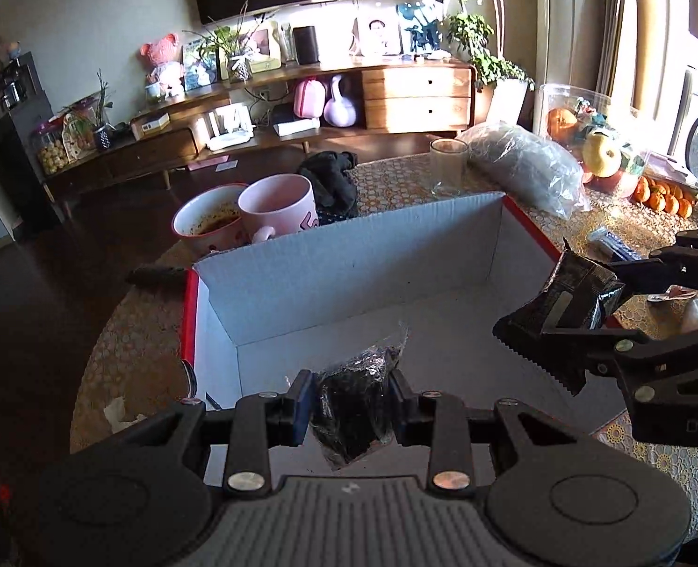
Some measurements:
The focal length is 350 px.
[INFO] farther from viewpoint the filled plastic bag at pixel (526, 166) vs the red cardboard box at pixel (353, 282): filled plastic bag
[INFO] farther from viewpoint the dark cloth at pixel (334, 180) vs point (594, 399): dark cloth at pixel (334, 180)
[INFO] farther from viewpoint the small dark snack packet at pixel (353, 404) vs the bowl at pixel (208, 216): bowl
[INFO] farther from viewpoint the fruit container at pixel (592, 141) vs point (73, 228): point (73, 228)
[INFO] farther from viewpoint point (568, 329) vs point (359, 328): point (359, 328)
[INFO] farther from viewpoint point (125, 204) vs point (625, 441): point (125, 204)
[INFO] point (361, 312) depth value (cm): 34.3
